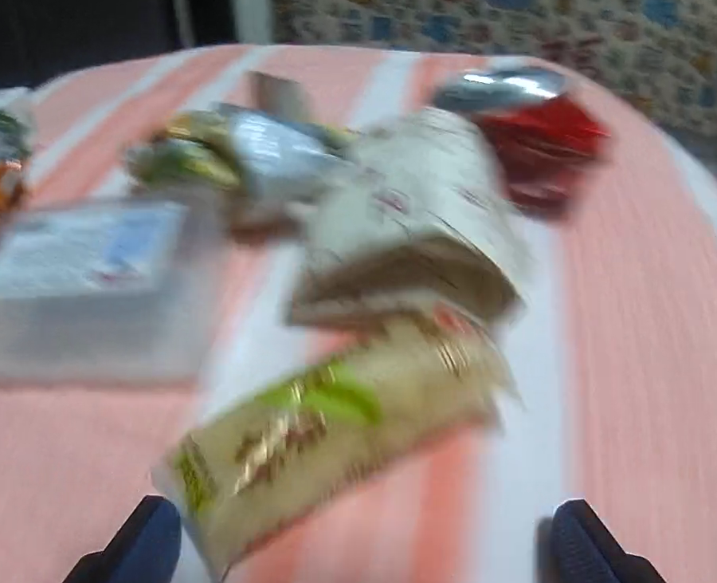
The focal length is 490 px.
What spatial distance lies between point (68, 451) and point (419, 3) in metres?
0.86

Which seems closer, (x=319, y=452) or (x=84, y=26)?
(x=319, y=452)

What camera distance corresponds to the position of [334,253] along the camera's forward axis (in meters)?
0.14

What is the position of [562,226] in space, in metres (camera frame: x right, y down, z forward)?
(0.081, -0.028, 0.184)

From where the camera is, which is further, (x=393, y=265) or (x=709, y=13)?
(x=709, y=13)

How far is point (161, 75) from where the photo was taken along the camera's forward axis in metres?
0.34

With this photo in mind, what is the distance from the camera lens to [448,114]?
16.8 centimetres

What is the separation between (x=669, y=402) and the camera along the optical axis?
124 mm

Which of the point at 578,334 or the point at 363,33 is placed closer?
the point at 578,334

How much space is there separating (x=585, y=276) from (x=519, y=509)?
93 mm

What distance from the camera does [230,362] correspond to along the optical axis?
0.461 ft

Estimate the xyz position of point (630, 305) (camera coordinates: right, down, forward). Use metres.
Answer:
(0.094, 0.002, 0.153)

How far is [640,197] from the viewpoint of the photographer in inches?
7.88

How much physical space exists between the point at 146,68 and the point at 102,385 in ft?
1.09

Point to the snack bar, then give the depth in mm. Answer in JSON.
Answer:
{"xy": [338, 432], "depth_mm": 108}

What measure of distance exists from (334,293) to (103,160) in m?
0.18

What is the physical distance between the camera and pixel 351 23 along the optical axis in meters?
0.81

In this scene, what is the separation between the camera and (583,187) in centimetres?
20.6
